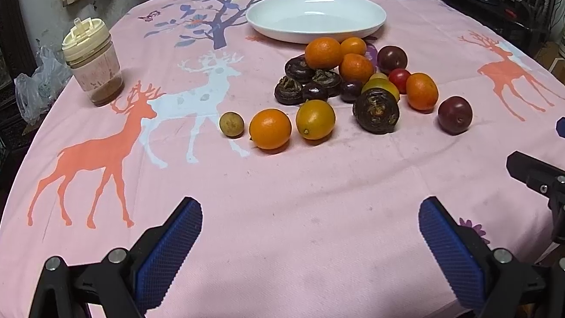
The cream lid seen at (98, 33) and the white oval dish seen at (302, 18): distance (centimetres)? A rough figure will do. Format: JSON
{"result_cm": 37}
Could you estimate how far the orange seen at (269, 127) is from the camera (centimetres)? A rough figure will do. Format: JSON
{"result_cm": 23}
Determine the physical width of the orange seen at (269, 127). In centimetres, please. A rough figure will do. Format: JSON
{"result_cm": 4}
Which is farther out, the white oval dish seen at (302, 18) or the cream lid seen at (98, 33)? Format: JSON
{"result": "white oval dish"}
